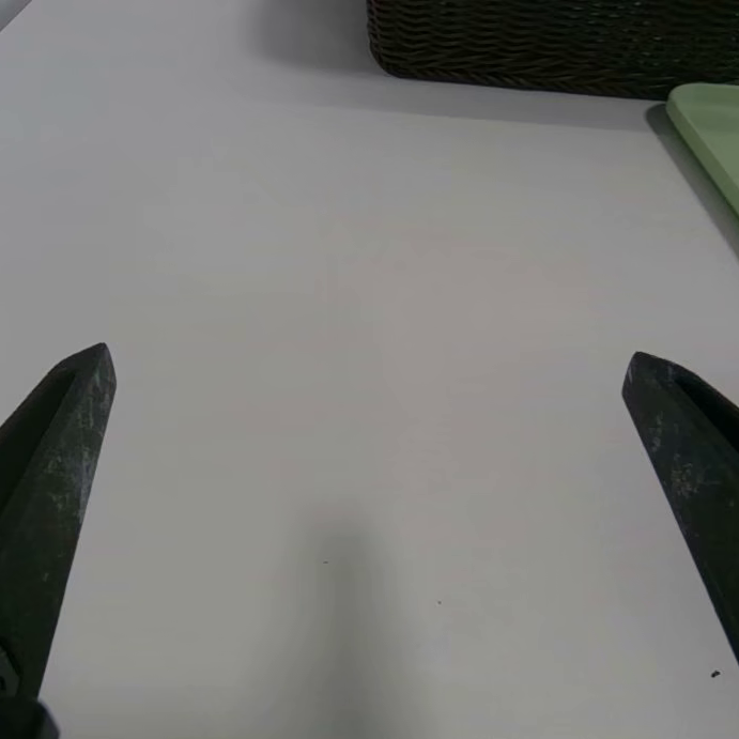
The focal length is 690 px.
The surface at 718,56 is three centimetres above the table.
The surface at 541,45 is three centimetres above the table.
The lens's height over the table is seventeen centimetres.
